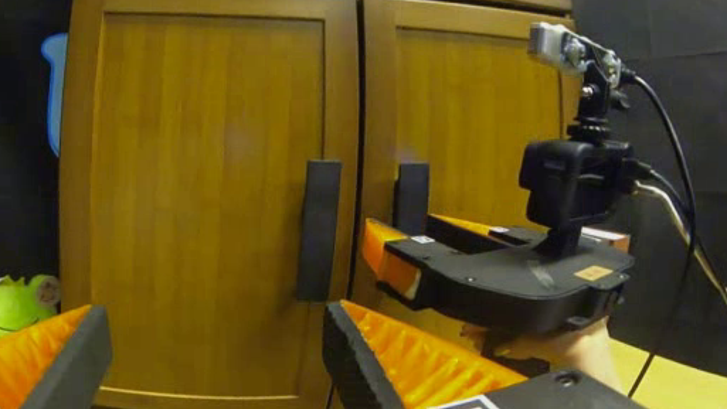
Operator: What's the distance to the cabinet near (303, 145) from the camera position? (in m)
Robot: 0.421 m
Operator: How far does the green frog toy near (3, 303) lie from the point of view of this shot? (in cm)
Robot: 41.6 cm
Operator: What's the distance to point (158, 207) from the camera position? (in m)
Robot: 0.384 m
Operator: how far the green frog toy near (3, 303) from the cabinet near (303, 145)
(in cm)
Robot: 42.3 cm
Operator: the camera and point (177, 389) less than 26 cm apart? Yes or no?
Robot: no
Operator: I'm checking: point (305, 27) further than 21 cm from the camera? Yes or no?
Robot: yes
